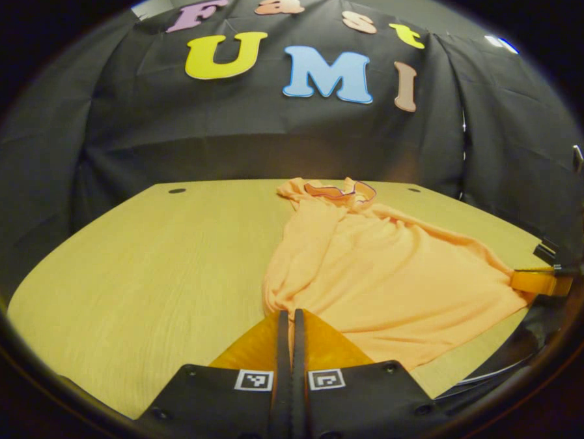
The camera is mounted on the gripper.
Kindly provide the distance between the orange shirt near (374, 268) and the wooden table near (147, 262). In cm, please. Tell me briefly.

Around 31.2cm, point to point.

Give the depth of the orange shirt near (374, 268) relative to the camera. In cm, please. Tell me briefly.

About 23.3cm.

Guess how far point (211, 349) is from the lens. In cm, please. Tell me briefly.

It's roughly 13.3cm from the lens.

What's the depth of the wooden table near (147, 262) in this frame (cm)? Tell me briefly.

I'd say 24.5cm.

